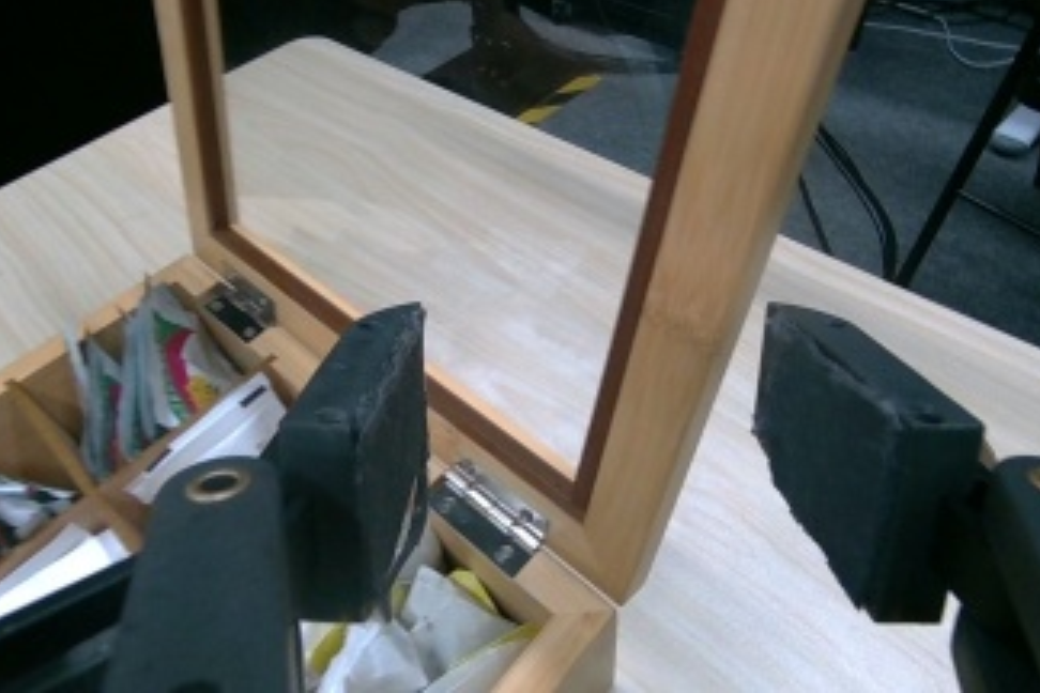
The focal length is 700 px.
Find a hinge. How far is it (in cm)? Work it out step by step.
Location: (483, 508)
Edge pixels: (443, 473), (534, 554)
Size in pixels = sqrt((534 - 443)**2 + (554 - 473)**2) = 122 px
True size ~ 3.8 cm
Depth = focal length * true size / size in pixels = 700 * 3.8 / 122 = 21.8 cm
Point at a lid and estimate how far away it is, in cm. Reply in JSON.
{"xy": [390, 187], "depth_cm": 20.7}
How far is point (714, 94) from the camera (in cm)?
12.0
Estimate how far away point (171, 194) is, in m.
0.452
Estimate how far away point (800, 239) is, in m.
1.271
